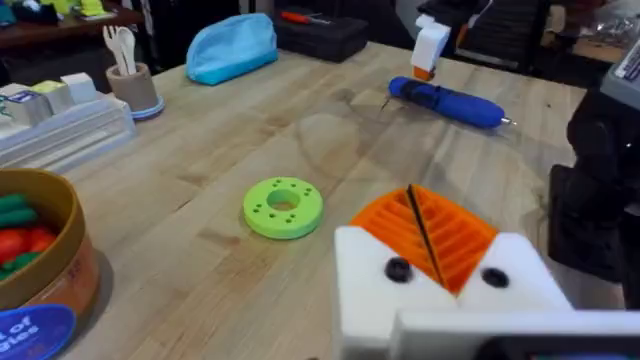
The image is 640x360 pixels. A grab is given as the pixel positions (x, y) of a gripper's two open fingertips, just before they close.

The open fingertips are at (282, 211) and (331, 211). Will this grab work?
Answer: Yes

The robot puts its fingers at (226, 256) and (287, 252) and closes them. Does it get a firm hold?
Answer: No

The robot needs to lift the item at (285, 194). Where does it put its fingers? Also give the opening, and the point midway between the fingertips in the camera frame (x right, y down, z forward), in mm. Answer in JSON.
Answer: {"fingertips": [[278, 255], [284, 206]], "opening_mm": 74, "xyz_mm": [-38, 49, 390]}

